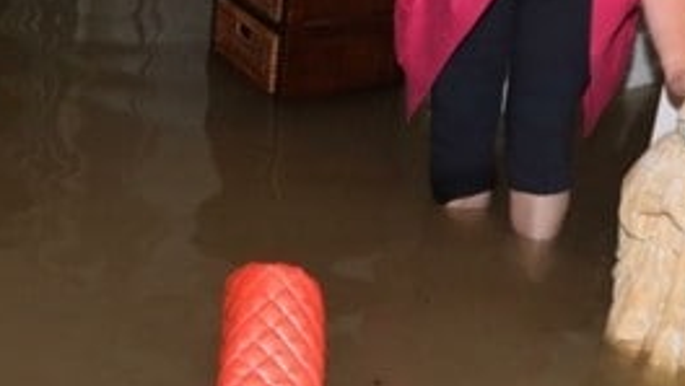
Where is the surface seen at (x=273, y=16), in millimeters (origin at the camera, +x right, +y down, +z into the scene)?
(-179, -468, 2875)

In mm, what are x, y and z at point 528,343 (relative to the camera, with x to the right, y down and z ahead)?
(353, 286, 2049)

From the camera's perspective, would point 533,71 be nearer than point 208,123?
Yes

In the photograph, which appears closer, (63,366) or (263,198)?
(63,366)

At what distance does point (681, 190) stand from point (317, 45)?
1336 millimetres

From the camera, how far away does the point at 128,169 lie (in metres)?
2.53

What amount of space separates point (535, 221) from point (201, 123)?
0.91 metres

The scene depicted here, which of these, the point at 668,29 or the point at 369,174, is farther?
the point at 369,174

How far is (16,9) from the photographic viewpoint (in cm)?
338

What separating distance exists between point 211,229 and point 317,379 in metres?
0.71

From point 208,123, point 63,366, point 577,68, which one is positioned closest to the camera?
point 63,366

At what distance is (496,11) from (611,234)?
633 millimetres

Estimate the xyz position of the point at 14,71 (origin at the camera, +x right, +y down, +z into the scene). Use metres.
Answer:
(-0.85, -0.33, 2.96)

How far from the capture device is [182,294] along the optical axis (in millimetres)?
2102

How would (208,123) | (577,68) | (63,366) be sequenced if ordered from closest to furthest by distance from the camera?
1. (63,366)
2. (577,68)
3. (208,123)

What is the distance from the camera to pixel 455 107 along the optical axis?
7.63 feet

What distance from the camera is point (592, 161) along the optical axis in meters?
2.87

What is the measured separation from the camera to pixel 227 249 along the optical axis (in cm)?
226

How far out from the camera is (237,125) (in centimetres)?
280

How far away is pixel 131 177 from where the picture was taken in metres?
2.49

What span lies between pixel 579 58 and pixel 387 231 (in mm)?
566

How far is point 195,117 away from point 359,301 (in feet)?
2.93

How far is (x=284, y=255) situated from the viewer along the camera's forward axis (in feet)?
7.43
